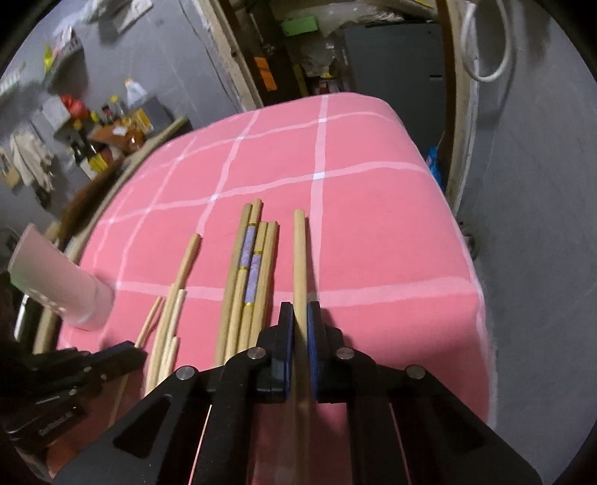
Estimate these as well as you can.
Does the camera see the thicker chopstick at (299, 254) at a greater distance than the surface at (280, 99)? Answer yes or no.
No.
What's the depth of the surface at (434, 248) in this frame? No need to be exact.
123 millimetres.
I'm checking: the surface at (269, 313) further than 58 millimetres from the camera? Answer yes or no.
Yes.
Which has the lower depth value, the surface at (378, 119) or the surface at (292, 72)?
The surface at (378, 119) is the nearer one.
